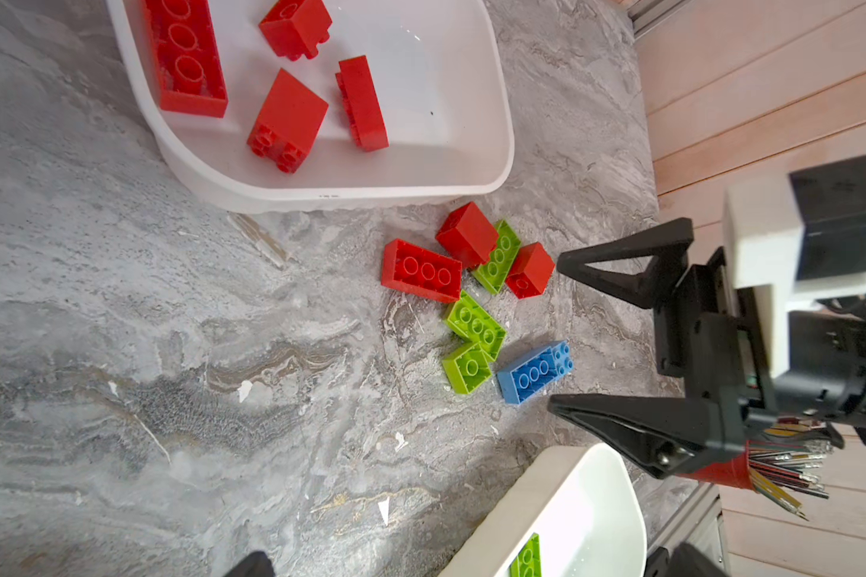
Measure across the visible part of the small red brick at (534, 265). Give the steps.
Actual span ≈ 5.3 cm
Edges: (519, 298), (543, 247)
Apparent span = √((543 − 519)² + (298 − 247)²) = 56 px
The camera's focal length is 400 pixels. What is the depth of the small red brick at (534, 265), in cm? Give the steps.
Depth = focal length × actual span ÷ apparent span = 400 × 5.3 ÷ 56 = 37.9 cm
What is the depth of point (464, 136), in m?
0.35
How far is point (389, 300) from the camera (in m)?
0.32
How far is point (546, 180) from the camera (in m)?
0.45
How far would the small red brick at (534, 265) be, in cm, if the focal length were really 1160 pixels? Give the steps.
Depth = focal length × actual span ÷ apparent span = 1160 × 5.3 ÷ 56 = 109.8 cm
